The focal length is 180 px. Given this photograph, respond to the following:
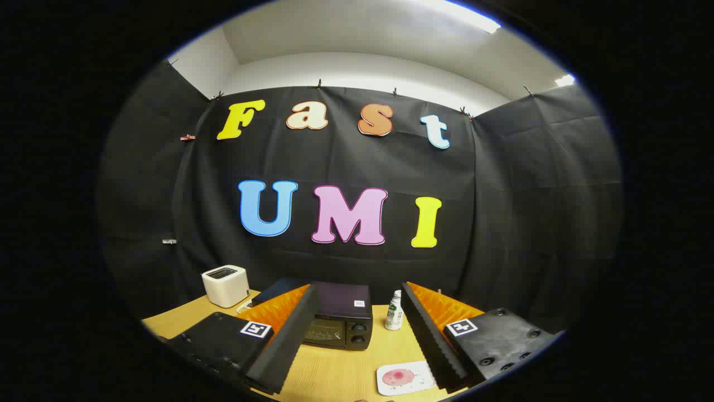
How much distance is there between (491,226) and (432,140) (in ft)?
2.382

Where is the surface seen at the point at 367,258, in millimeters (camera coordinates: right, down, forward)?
(30, 287, 888)

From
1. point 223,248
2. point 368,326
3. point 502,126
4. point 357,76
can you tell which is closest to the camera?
point 368,326

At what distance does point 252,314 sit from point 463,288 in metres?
1.269

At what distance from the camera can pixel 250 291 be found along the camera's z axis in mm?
739

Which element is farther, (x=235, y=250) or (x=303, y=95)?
(x=303, y=95)

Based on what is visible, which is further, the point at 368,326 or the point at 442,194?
the point at 442,194

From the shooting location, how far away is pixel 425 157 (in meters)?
1.021

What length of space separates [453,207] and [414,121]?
26.81 inches

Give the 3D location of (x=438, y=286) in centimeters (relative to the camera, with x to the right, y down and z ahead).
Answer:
(46.1, 54.3, 94.3)

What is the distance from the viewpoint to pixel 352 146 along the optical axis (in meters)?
0.950

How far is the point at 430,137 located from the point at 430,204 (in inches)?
20.08

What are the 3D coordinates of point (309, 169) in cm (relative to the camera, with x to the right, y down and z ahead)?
(-27.2, -23.1, 90.0)

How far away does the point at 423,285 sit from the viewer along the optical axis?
924 mm

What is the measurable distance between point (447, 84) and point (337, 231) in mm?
1853

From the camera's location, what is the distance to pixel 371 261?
88.9cm

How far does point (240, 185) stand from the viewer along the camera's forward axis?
82.5 cm

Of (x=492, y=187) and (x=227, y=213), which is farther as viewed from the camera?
(x=492, y=187)

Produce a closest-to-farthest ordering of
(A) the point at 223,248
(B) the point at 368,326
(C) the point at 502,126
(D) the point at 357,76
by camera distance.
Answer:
(B) the point at 368,326
(A) the point at 223,248
(C) the point at 502,126
(D) the point at 357,76

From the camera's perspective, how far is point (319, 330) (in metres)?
0.375

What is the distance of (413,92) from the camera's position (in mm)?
1148

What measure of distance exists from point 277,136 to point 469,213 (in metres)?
1.289

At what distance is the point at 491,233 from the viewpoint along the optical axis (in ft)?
2.949
